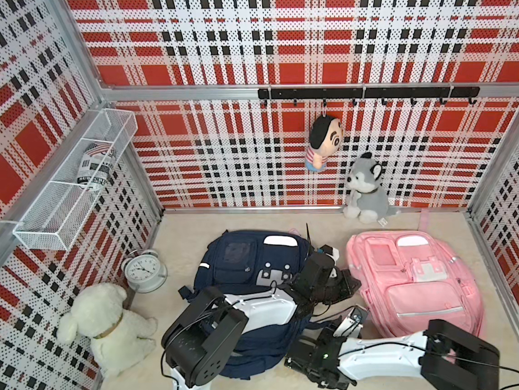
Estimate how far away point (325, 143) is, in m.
0.93
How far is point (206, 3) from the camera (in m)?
0.77
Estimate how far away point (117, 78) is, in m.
0.90
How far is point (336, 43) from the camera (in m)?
0.84
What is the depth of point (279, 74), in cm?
89.5
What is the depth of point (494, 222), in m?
1.16
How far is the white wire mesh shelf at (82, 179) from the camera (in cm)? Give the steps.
Edge pixels: (61, 167), (102, 191)
Physical size ≈ 10.7 cm
Size in pixels = √((102 − 61)² + (191 − 167)²) = 48 px
Focal length ≈ 330 px
Distance from the camera = focal length × physical size / size in pixels = 330 × 10.7 / 48 = 73.6 cm
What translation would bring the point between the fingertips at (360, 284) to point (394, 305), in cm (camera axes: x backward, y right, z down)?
1.7, 8.7, 5.2
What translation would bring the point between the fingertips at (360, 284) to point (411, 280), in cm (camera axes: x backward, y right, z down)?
-6.5, 15.9, -0.5
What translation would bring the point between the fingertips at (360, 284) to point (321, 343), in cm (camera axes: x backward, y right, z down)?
10.8, -11.3, 12.5
